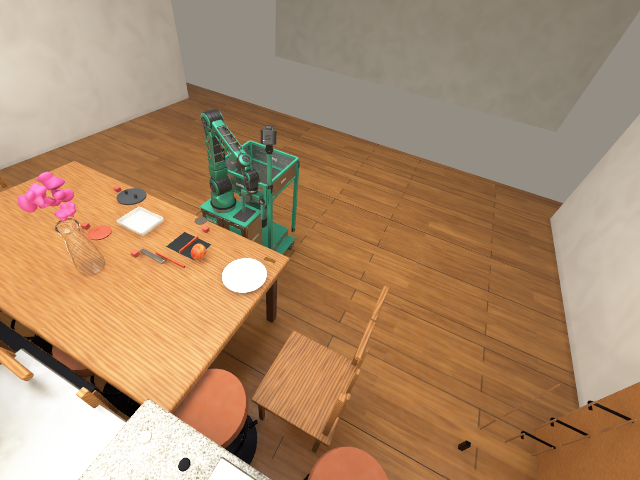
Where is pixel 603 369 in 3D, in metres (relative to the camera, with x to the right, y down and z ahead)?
(2.038, 0.931, 2.162)

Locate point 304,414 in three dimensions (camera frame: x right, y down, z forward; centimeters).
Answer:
(-8.1, 90.8, 156.5)

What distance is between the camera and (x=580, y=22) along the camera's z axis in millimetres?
5192

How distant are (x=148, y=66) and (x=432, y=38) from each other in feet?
17.768

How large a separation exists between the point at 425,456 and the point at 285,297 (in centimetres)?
148.6

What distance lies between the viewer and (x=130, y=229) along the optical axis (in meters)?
1.938

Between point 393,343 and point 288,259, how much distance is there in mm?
1175

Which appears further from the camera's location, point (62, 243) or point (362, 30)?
point (362, 30)

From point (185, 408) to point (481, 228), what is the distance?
3553 millimetres

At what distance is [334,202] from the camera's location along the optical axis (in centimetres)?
367.5

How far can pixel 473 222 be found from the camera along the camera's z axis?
3708mm

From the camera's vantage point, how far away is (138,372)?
4.439 ft

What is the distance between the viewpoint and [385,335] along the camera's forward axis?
8.109ft

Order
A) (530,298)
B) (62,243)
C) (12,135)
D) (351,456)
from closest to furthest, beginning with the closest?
(351,456)
(62,243)
(530,298)
(12,135)

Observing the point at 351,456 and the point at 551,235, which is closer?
the point at 351,456

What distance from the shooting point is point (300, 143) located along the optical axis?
15.238 feet

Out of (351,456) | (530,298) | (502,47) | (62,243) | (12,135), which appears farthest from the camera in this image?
(502,47)

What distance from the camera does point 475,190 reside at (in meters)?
4.248

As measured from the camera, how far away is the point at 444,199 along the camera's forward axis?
13.111ft

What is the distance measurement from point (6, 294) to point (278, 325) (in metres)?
1.604

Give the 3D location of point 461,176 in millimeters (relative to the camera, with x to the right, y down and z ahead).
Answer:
(2110, -947, 4486)

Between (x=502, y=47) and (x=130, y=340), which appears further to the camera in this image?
(x=502, y=47)

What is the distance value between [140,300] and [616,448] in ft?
7.963
